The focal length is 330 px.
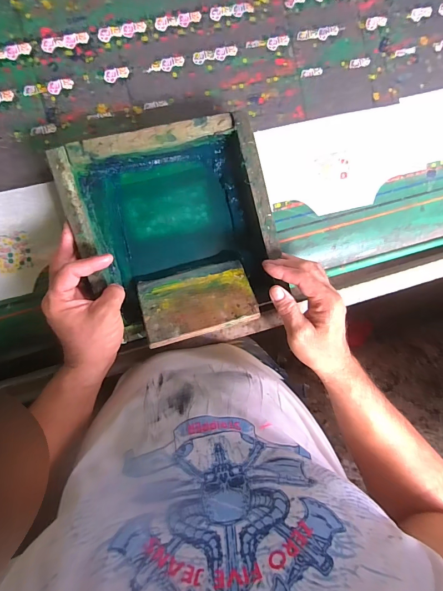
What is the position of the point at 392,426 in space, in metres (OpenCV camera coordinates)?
(0.205, 0.157, 0.393)

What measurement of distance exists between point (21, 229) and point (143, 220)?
16.2 cm

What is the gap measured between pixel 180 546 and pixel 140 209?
377mm

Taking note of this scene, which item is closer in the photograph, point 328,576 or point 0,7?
point 328,576

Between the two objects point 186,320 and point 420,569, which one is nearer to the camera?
point 420,569

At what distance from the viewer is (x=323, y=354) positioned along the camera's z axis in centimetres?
38.1

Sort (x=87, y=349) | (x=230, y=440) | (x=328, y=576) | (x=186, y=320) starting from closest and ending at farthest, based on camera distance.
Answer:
(x=328, y=576) → (x=230, y=440) → (x=87, y=349) → (x=186, y=320)

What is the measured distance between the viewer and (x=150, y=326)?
1.339 ft

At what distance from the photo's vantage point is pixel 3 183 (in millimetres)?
436

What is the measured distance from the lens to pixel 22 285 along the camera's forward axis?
44.6cm

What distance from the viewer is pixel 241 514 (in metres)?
0.262

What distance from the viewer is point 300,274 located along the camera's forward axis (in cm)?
38.5

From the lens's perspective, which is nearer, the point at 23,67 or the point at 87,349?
the point at 87,349

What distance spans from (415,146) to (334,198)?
0.516 ft

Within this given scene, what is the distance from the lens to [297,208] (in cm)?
48.5

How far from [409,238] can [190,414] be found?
1.430 feet

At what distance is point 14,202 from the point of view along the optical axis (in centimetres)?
43.7

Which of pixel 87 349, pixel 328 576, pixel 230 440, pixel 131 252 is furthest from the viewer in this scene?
pixel 131 252

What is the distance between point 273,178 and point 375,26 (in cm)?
26.9

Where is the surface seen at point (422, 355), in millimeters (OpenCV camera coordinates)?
(772, 229, 1260)

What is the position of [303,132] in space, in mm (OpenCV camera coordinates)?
(120, -237, 477)

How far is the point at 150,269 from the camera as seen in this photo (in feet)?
1.511

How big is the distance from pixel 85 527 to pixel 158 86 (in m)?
0.503
